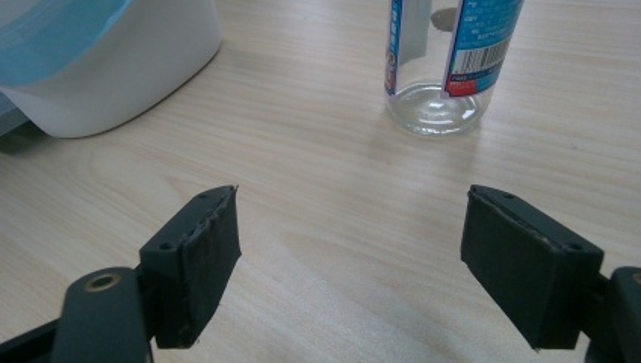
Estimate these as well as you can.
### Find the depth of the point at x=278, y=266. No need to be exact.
Around 15 centimetres.

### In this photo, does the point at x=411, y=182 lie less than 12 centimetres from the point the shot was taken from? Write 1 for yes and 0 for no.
0

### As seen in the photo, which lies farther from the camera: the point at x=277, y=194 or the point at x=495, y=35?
The point at x=277, y=194 is the more distant one.

